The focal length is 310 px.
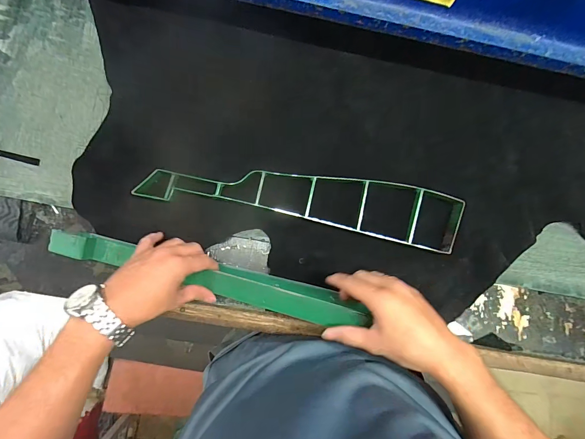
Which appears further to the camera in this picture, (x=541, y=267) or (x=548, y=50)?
(x=541, y=267)

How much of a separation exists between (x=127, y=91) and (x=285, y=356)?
46.4 centimetres

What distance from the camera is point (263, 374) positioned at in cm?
34.7

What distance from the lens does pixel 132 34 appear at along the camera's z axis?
19.65 inches

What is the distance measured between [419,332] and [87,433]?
1583 mm

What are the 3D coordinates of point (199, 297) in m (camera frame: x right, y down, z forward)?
(-0.127, 0.106, 0.421)

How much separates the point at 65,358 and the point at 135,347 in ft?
3.783

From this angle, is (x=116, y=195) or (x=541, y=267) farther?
(x=541, y=267)

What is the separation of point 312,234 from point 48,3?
56.8cm

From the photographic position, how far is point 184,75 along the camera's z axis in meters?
0.490

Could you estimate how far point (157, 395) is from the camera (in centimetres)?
129.3

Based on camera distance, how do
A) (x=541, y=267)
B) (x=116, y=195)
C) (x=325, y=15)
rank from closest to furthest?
1. (x=325, y=15)
2. (x=116, y=195)
3. (x=541, y=267)

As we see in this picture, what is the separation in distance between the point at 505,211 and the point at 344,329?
14.76 inches

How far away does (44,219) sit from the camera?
48.8 cm

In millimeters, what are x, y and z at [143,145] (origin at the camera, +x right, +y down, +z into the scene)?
(-231, -115, 481)

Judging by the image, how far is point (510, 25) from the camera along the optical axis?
1.416ft

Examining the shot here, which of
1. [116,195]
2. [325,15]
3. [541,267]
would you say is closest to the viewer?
[325,15]

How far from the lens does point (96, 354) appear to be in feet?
1.035

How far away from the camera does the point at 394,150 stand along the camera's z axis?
55.8cm

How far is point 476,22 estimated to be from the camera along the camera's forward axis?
0.431 metres

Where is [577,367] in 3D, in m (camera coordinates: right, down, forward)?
(0.480, 0.249, 0.520)

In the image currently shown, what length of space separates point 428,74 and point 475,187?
0.210 m
